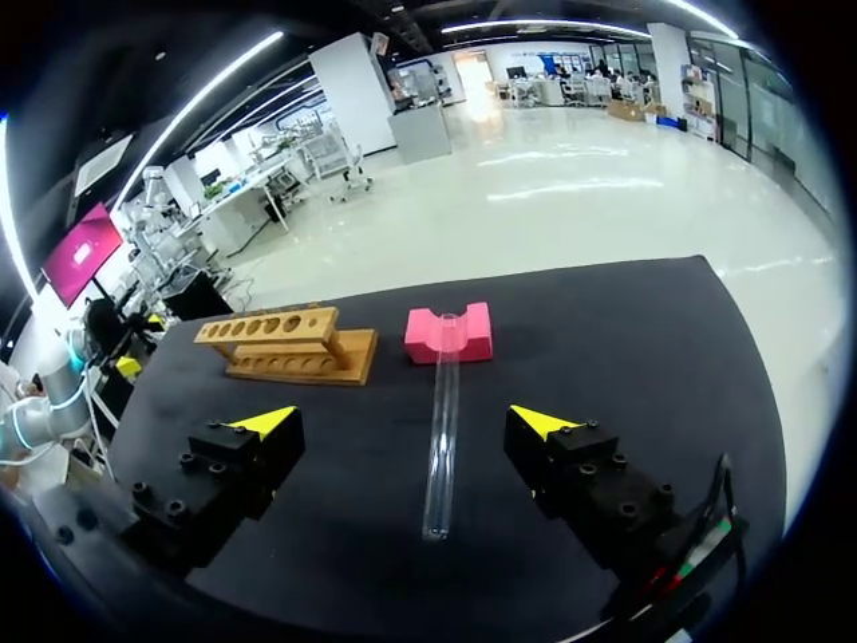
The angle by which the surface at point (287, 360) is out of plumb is 85 degrees.
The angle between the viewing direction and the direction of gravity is 45 degrees.
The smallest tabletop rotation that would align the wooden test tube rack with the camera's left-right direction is 5 degrees.
